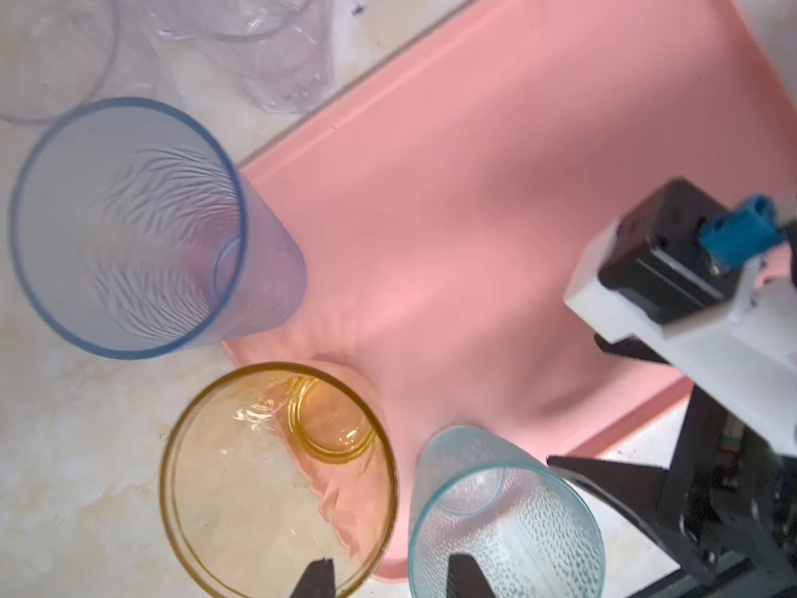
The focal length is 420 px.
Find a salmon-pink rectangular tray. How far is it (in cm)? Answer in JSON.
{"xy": [445, 188], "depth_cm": 28.1}
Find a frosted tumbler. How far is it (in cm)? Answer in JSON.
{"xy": [551, 552], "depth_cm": 19.9}
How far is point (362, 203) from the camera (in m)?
0.28
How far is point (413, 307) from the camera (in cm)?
28.3
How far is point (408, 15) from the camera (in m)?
0.28
